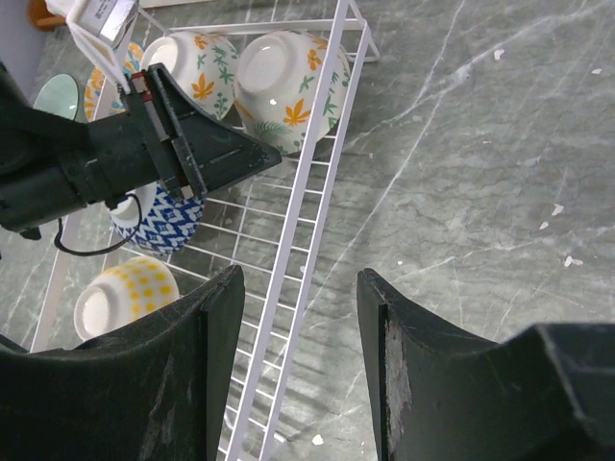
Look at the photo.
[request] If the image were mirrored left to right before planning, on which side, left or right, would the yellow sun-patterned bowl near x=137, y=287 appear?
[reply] right
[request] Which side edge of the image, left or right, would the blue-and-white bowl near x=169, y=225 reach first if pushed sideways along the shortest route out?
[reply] left
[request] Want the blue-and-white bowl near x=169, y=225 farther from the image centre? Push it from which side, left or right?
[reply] right
